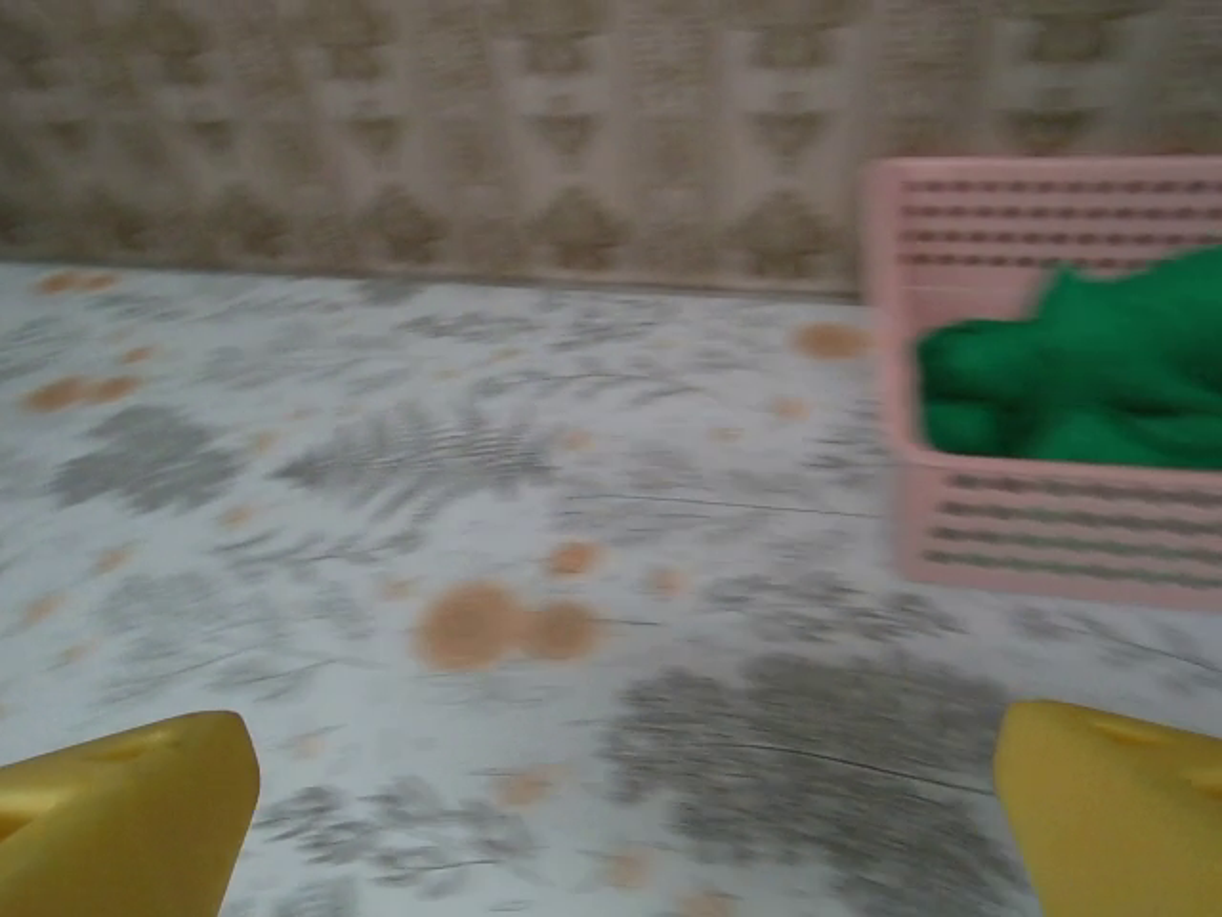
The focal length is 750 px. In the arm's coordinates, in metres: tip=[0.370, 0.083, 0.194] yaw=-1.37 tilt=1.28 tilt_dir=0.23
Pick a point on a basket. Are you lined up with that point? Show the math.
Basket: at (965, 234)
Spot straight below the gripper: below the picture
Error right in the picture ≈ 0.200 m
Error up in the picture ≈ 0.371 m
Picture right, in the arm's axes = (cos(yaw), sin(yaw)) = (cos(-1.37), sin(-1.37)) = (0.199, -0.980)
Picture up, in the arm's axes = (-sin(yaw), cos(yaw)) = (0.980, 0.199)
Move = error right × picture right + error up × picture up = 0.200 × (0.199, -0.980) + 0.371 × (0.980, 0.199) = (0.403, -0.122) m
Target = tip + move = (0.370, 0.083) + (0.403, -0.122) = (0.773, -0.039) m
Distance to move = √(0.403² + (-0.122)²) = 0.421 m
Lined up (within 0.02 m)? 0.421 ≥ 0.02, so no
